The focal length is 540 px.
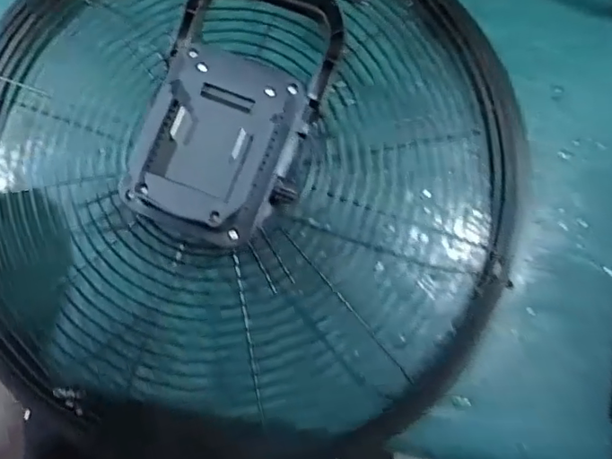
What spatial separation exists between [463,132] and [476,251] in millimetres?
96

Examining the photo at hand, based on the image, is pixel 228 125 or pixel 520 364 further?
pixel 520 364

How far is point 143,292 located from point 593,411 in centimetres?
34.0

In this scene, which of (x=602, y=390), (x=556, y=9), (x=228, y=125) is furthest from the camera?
(x=556, y=9)

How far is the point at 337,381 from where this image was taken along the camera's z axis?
407 mm

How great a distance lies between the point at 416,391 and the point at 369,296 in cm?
7.5

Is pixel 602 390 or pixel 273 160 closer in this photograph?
pixel 273 160

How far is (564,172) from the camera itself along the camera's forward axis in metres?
0.447

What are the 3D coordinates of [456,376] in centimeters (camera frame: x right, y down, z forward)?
(10.8, 10.8, 42.4)

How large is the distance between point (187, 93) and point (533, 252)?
28.6 cm

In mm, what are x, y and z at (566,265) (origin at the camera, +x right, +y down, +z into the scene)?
(193, 26, 436)

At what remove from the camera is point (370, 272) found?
0.436m

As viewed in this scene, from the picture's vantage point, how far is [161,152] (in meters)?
0.320

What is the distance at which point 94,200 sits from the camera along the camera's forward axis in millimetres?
415

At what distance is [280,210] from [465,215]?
0.475ft

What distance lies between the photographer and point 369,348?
419 millimetres

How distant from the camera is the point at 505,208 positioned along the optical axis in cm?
44.5

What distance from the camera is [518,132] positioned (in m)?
0.441

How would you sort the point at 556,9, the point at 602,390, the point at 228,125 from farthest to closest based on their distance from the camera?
the point at 556,9
the point at 602,390
the point at 228,125

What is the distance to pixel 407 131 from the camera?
447 millimetres

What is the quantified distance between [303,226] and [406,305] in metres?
0.099

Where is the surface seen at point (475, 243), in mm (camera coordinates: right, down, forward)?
(127, 9, 437)
